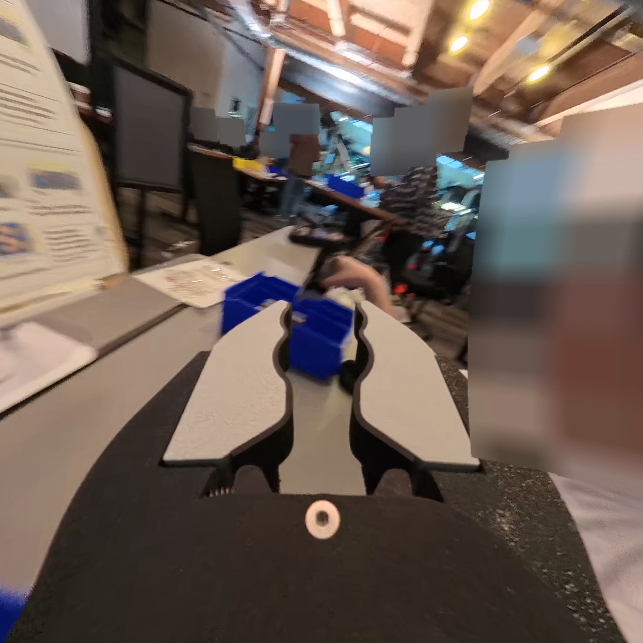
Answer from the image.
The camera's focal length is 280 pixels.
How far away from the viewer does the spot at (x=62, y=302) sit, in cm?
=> Estimated at 35.4 cm.
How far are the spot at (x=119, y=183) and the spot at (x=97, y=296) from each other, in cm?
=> ~43.8 cm
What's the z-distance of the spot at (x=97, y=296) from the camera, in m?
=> 0.600 m from the camera.
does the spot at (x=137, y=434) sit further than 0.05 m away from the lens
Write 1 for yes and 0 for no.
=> 1
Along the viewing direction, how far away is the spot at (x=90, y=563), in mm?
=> Estimated at 47 mm.
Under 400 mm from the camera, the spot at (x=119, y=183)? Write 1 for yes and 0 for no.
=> 0
